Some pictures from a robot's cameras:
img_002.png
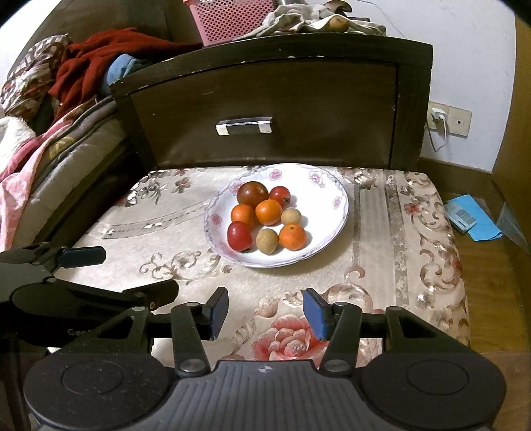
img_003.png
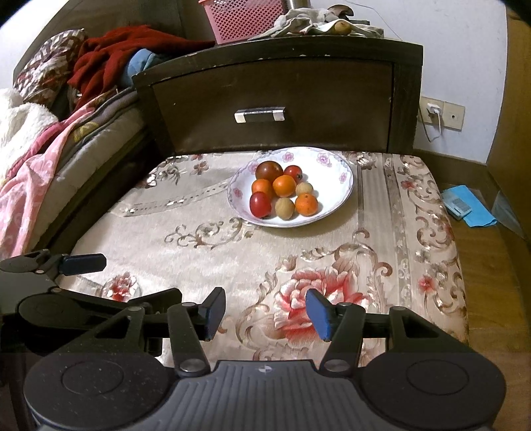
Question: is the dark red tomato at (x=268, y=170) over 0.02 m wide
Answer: Yes

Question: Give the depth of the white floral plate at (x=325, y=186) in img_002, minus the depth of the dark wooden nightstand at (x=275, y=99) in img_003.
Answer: -0.058 m

